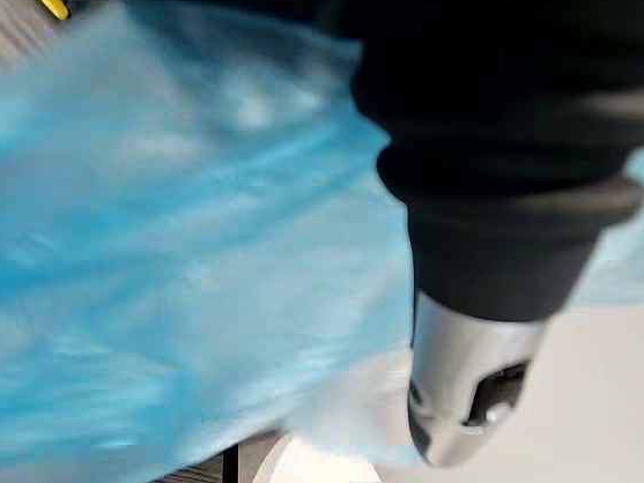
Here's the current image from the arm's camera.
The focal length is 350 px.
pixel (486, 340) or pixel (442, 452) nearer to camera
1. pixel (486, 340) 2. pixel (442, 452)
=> 1.
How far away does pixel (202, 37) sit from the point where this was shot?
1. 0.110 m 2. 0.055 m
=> 1.
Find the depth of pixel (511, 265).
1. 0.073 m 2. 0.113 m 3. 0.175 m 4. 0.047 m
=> 4.
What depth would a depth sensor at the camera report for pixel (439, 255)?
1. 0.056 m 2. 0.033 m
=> 1.
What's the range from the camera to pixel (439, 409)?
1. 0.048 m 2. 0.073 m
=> 2.
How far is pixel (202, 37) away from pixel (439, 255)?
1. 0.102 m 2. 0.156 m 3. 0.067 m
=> 1.
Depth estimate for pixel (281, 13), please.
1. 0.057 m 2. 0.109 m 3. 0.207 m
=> 1.
